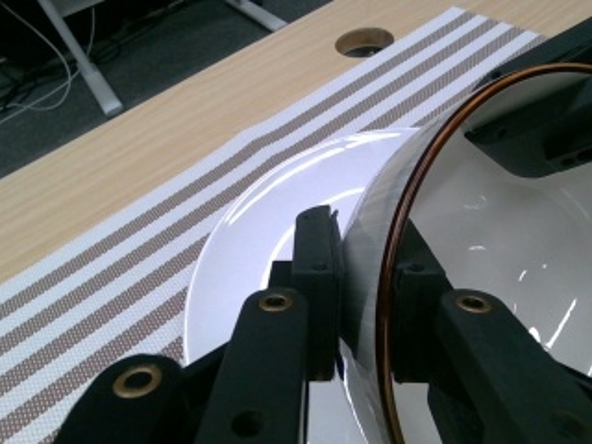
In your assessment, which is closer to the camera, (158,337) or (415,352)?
(415,352)

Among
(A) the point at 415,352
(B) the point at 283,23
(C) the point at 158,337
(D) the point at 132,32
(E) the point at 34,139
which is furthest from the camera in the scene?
(D) the point at 132,32

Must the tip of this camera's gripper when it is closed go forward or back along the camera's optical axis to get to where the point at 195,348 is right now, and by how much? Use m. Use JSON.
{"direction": "forward", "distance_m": 0.063}

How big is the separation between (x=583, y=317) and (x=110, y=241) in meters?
0.242

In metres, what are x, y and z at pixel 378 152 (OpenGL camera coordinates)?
(0.048, 0.040, -0.232)

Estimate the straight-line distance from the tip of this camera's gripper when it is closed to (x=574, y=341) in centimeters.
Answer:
8.4

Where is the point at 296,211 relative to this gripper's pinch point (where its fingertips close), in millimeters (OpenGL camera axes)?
(-15, 13, -107)

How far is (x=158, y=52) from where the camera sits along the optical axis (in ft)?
5.858

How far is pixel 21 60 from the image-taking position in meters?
1.703

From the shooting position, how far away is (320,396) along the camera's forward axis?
0.163m

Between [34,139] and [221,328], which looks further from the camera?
[34,139]

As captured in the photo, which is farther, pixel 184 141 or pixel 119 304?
pixel 184 141

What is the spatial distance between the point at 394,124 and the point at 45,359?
0.242 meters

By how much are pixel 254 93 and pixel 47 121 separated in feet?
5.144

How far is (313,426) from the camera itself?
0.513 ft

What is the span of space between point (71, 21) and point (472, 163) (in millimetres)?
1955

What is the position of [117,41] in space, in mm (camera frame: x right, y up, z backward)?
(-831, 844, -1911)

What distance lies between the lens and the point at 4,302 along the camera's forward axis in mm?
235

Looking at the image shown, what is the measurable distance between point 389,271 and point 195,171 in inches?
8.90

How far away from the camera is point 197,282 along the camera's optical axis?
19.6 centimetres

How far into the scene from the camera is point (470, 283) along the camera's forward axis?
0.449 feet

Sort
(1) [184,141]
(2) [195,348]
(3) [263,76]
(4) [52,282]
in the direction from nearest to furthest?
(2) [195,348]
(4) [52,282]
(1) [184,141]
(3) [263,76]

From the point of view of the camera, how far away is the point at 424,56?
1.015 ft

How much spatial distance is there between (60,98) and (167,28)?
603 millimetres

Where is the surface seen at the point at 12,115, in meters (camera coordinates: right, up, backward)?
(-1.120, 0.421, -1.636)

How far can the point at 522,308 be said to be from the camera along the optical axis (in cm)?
13.5

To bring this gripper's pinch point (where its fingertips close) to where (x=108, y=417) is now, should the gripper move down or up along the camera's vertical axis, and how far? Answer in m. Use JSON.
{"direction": "down", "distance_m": 0.017}
